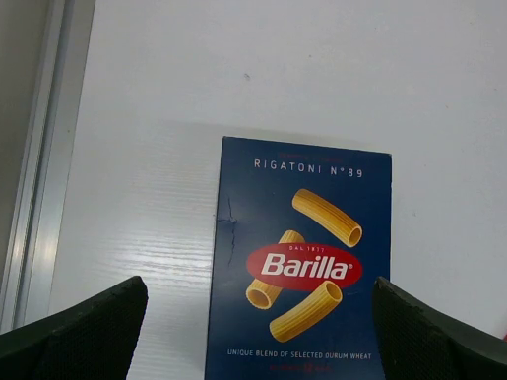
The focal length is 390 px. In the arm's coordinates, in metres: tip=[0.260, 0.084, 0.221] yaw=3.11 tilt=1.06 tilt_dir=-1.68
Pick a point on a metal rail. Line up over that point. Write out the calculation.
Metal rail: at (40, 178)
Spot straight below the gripper: (240, 293)
Error right in the image ≈ -0.181 m
Error up in the image ≈ 0.106 m
Image right, in the arm's axes = (cos(yaw), sin(yaw)) = (cos(3.11), sin(3.11)) = (-1.000, 0.032)
Image up, in the arm's axes = (-sin(yaw), cos(yaw)) = (-0.032, -1.000)
Move = error right × image right + error up × image up = -0.181 × (-1.000, 0.032) + 0.106 × (-0.032, -1.000) = (0.178, -0.112) m
Target = tip + move = (0.260, 0.084) + (0.178, -0.112) = (0.438, -0.028) m
Distance to move = √(0.178² + (-0.112)²) = 0.210 m
Lined up before the move (within 0.02 m)? 0.210 ≥ 0.02, so no
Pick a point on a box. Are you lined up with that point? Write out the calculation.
Box: at (298, 270)
Spot straight below the gripper: (240, 293)
Error right in the image ≈ 0.042 m
Error up in the image ≈ 0.018 m
Image right, in the arm's axes = (cos(yaw), sin(yaw)) = (cos(3.11), sin(3.11)) = (-1.000, 0.032)
Image up, in the arm's axes = (-sin(yaw), cos(yaw)) = (-0.032, -1.000)
Move = error right × image right + error up × image up = 0.042 × (-1.000, 0.032) + 0.018 × (-0.032, -1.000) = (-0.043, -0.017) m
Target = tip + move = (0.260, 0.084) + (-0.043, -0.017) = (0.217, 0.067) m
Distance to move = √((-0.043)² + (-0.017)²) = 0.046 m
Lined up (within 0.02 m)? 0.046 ≥ 0.02, so no
